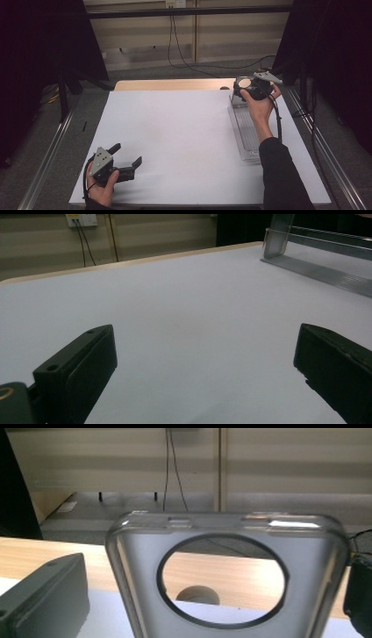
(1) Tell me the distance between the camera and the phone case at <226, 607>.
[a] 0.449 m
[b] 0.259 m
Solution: b
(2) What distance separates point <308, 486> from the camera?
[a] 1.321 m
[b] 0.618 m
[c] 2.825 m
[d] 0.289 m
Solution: a
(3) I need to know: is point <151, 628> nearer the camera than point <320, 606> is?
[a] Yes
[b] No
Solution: b
